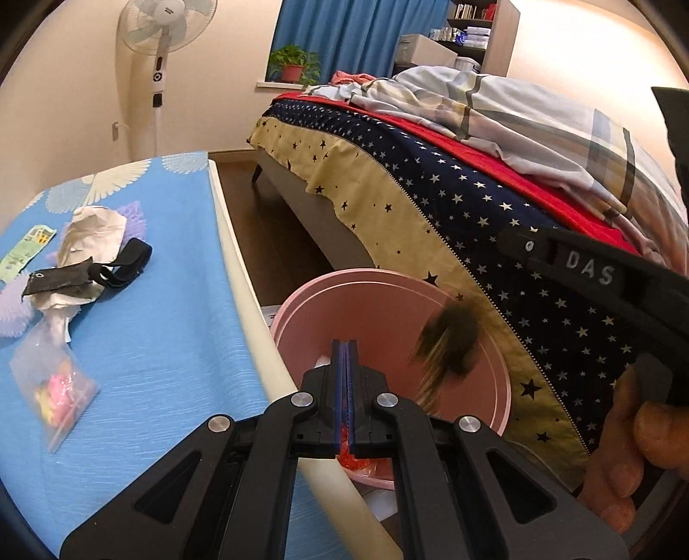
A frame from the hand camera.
the spot at x=508, y=131 distance from lens: 291mm
the spot at x=152, y=247 range from camera: 220mm
the table seen at x=164, y=345 camera distance: 150mm
